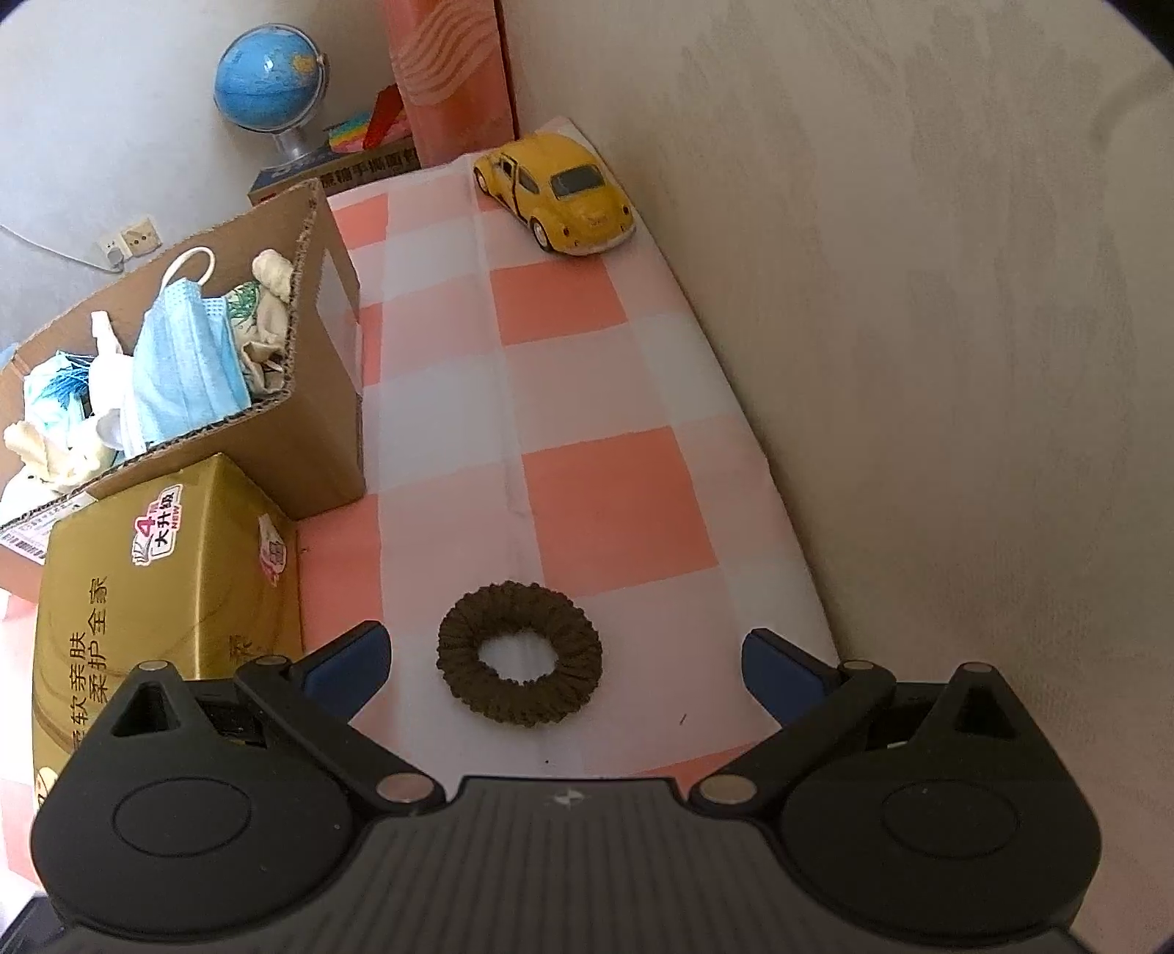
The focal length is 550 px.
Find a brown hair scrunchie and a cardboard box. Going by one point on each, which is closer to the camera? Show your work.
Brown hair scrunchie: at (503, 607), depth ≈ 15.7 cm
Cardboard box: at (340, 170), depth ≈ 74.4 cm
Depths: 15.7 < 74.4
Closer: brown hair scrunchie
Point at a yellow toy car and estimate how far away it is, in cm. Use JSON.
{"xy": [544, 177], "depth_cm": 23.0}
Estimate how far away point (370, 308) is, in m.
0.247
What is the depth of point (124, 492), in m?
0.134
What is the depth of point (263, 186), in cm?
73.6
